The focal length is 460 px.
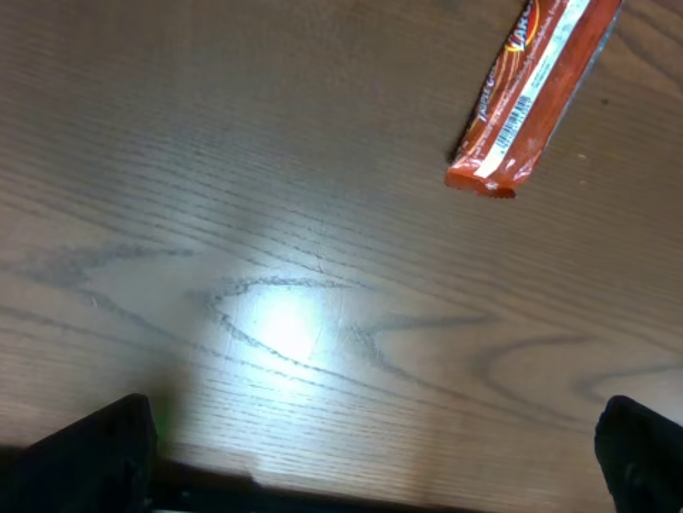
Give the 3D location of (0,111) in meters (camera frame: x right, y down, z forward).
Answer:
(-0.192, -0.081, 0.273)

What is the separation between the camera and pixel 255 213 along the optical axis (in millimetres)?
302

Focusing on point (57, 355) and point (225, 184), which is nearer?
point (225, 184)

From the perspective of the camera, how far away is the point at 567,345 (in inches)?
13.90

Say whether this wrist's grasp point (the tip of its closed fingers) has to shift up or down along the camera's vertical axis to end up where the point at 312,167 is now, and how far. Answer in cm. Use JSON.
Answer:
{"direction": "up", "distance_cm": 9.0}

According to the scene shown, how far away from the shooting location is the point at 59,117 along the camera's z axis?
0.275 m

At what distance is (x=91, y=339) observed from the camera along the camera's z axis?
0.333m

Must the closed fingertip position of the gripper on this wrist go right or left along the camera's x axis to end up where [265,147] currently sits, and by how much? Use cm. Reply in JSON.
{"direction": "left", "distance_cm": 5.2}

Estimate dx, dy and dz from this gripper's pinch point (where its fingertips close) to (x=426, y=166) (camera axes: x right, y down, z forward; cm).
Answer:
(4.9, -9.2, 19.8)

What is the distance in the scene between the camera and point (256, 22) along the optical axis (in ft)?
0.849

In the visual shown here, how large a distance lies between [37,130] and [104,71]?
54mm

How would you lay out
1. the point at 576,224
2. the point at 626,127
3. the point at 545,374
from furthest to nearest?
the point at 545,374
the point at 576,224
the point at 626,127

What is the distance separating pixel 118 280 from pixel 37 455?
26.6 cm

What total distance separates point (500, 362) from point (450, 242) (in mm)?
114

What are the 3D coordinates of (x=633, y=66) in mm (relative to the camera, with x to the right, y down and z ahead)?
(182, -118, 273)

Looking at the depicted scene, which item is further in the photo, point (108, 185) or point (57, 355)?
point (57, 355)

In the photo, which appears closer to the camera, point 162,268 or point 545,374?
point 162,268

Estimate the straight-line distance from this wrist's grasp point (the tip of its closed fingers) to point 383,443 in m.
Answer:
0.315

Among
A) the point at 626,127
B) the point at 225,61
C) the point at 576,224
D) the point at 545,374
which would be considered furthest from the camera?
the point at 545,374

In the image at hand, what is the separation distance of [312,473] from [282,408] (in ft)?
0.245

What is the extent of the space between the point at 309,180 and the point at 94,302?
168mm

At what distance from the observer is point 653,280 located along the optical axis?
333 millimetres

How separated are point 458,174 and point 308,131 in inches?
3.77

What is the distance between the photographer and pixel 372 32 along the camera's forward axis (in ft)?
0.860

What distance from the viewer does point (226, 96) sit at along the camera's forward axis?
0.273 meters

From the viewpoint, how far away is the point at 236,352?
1.122 feet

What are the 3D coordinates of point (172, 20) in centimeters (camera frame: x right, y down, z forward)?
(-9.1, -12.8, 25.7)
